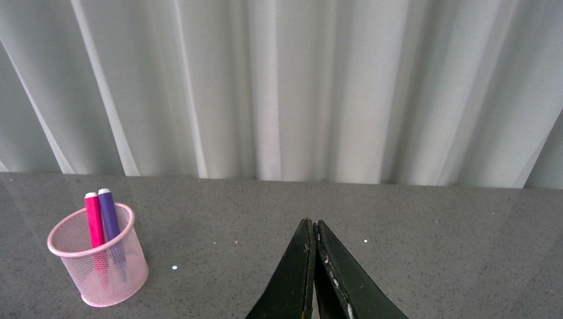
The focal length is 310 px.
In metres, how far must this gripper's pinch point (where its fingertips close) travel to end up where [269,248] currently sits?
0.370

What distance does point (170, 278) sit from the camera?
0.403m

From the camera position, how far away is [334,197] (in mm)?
580

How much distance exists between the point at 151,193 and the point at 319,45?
418 mm

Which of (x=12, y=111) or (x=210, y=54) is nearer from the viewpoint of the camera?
(x=210, y=54)

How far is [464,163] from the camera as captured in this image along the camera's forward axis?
0.628 metres

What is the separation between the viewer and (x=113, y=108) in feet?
1.777

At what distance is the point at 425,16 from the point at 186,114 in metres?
0.442

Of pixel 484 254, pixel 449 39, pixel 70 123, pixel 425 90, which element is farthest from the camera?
pixel 70 123

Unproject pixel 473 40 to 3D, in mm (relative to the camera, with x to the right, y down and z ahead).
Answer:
(303, -195, 465)

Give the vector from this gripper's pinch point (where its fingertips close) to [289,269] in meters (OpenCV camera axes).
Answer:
(-0.006, 0.003, -0.026)

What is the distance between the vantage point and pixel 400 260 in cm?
43.1

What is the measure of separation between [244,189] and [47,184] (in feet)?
1.369

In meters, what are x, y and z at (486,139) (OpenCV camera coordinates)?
(0.411, -0.051, 0.591)

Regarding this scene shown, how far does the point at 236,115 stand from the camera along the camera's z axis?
1.926 feet

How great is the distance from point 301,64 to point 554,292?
479 mm

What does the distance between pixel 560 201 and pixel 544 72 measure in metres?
0.254

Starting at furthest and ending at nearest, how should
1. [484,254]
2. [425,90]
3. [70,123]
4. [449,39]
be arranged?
1. [70,123]
2. [425,90]
3. [449,39]
4. [484,254]

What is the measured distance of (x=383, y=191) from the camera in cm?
59.9

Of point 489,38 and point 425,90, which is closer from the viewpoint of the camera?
point 489,38

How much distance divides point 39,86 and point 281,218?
497 millimetres

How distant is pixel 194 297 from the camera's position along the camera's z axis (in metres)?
0.378

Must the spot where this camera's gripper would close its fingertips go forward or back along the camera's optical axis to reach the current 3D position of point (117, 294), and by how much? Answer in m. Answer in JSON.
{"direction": "forward", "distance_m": 0.263}

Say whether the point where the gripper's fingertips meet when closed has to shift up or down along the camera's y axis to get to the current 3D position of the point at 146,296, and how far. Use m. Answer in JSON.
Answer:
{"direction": "down", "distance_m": 0.144}

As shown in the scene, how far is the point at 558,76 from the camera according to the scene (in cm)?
48.0

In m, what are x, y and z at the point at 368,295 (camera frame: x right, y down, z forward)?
(0.019, 0.029, 0.066)

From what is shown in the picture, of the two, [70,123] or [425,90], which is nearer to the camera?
[425,90]
